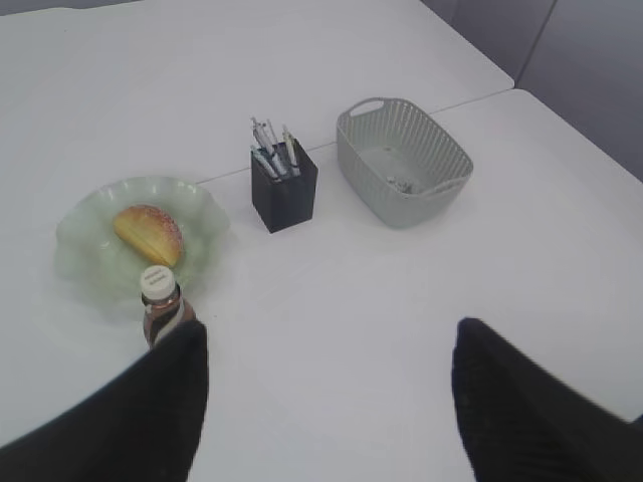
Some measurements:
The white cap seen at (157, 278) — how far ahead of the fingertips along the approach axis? Roughly 12.9 in.
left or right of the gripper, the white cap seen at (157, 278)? Left.
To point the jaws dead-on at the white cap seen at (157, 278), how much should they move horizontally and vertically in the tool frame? 6.5 in left, then 5.9 in down.
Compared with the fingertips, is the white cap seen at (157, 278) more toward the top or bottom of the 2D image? Top.
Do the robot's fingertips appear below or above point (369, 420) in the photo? Above.
